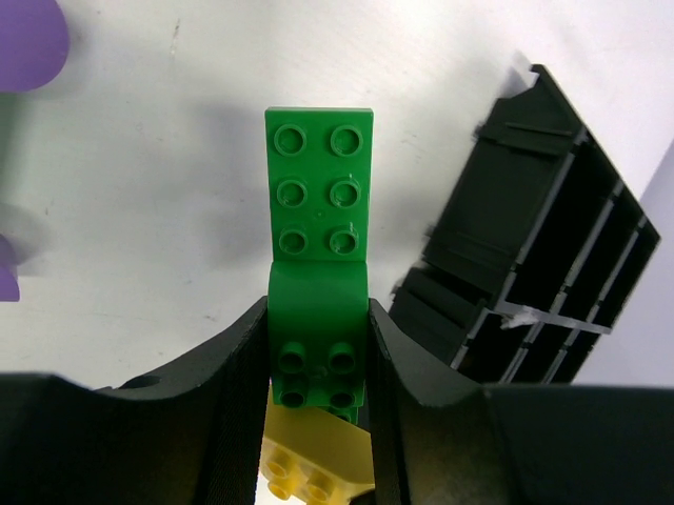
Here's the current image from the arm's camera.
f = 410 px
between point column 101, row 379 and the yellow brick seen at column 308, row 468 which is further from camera point column 101, row 379
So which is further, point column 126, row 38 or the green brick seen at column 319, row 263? point column 126, row 38
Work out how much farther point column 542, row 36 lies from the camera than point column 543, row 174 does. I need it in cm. 4.7 cm
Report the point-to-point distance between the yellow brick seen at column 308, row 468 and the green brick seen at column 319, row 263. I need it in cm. 6.9 cm
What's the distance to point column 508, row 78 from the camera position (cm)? 32.7 cm
